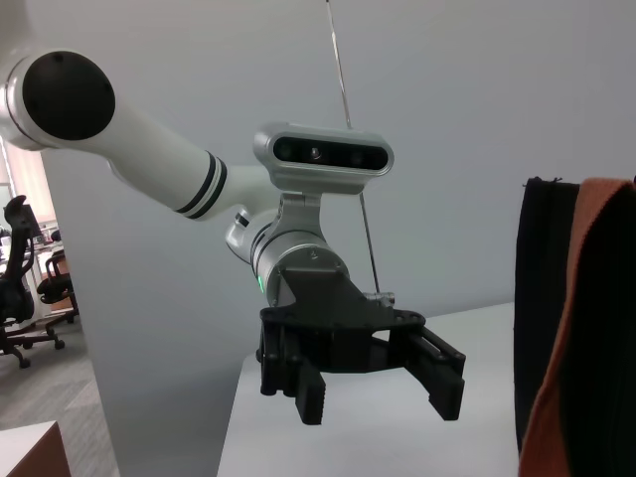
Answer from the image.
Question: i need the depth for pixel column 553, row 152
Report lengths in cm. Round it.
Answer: Somewhere near 81 cm.

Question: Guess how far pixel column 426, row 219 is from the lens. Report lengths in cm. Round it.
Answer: Somewhere near 81 cm.

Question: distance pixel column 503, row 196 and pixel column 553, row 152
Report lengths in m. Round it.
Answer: Just about 0.09 m.

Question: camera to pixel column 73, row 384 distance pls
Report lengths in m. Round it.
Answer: Approximately 2.91 m.

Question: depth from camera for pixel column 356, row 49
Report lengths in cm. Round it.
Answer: About 77 cm from the camera.

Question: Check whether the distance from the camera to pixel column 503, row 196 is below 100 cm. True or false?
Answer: true

